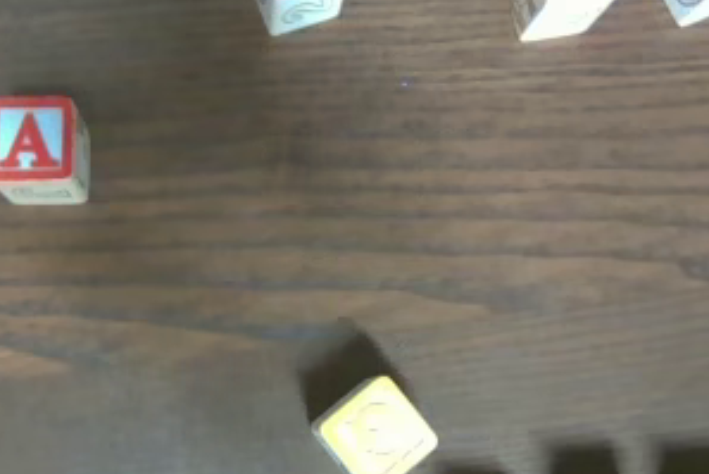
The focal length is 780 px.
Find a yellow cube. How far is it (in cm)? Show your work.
Pixel: (374, 434)
Edges: (346, 398), (406, 472)
Size in the image = √((406 - 346)² + (472 - 398)²) = 95 px
Real size ≈ 3.2 cm
Distance from the camera = focal length × real size / size in the image = 780 × 3.2 / 95 = 26.3 cm
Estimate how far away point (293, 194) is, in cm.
29.9
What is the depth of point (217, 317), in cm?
29.3
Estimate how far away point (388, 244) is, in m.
0.299
